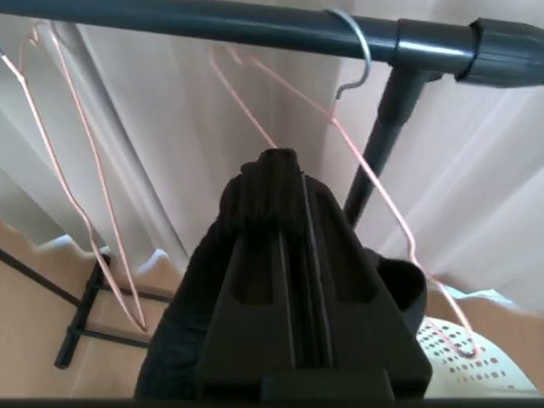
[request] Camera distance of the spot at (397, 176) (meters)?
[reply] Roughly 0.784 meters.
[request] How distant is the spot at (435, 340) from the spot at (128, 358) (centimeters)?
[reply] The distance is about 99.1 centimeters.
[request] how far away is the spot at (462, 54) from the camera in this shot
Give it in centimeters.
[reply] Its depth is about 18.4 centimeters.
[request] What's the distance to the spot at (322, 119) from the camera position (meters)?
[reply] 0.643 meters.
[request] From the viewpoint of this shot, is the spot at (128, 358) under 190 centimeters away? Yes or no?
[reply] Yes
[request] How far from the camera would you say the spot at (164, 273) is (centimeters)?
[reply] 139.4 centimeters.
